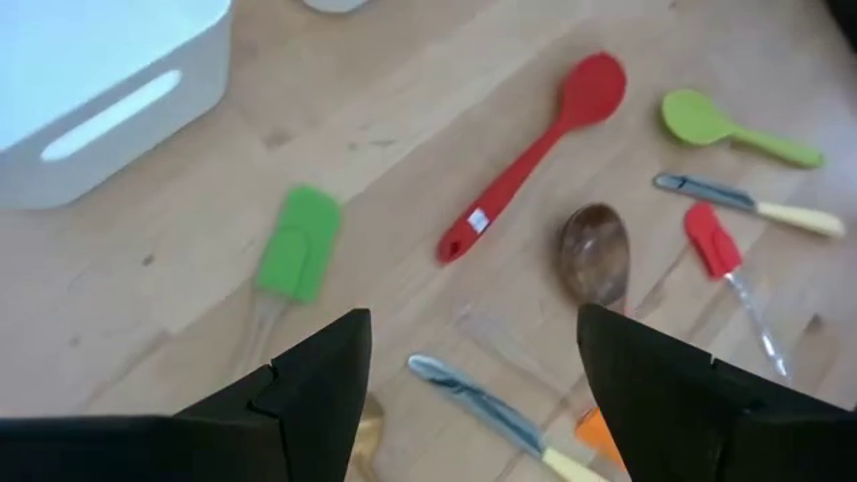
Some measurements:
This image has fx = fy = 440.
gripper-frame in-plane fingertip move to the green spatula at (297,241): left: 84 mm and down: 24 mm
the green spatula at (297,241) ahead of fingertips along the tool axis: 127 mm
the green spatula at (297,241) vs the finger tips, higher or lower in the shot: higher
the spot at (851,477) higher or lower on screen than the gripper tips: lower
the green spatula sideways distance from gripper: left: 84 mm
